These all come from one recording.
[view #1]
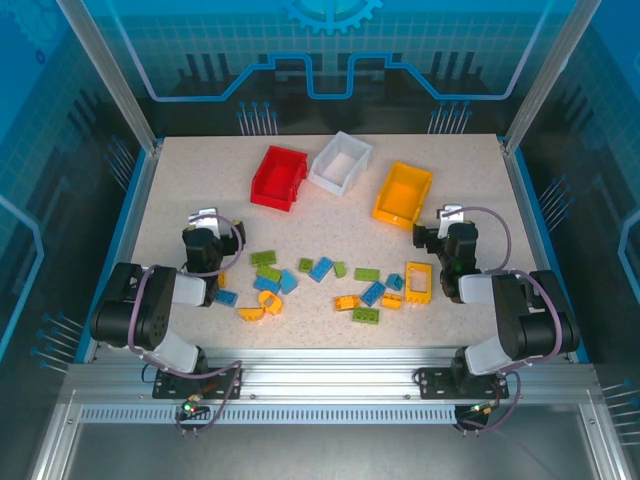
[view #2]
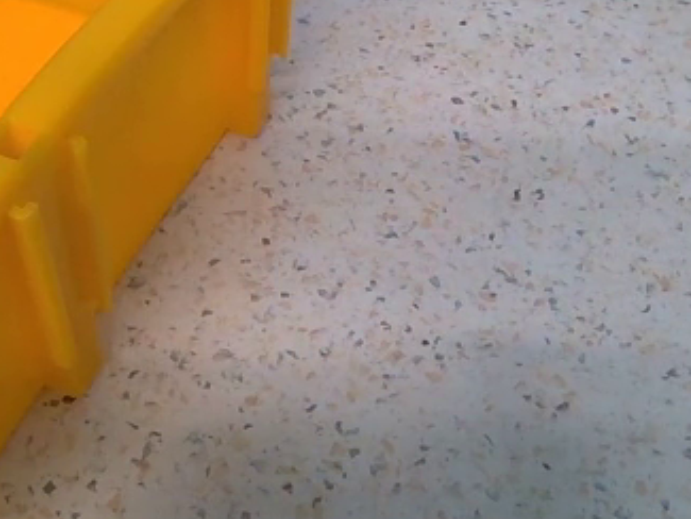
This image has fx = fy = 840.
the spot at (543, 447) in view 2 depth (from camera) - 19.2 centimeters
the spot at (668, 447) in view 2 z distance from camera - 19.5 centimeters
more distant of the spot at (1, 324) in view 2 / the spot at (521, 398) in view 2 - the spot at (521, 398) in view 2
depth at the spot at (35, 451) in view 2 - 17.5 centimeters
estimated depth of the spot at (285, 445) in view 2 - 18.4 centimeters
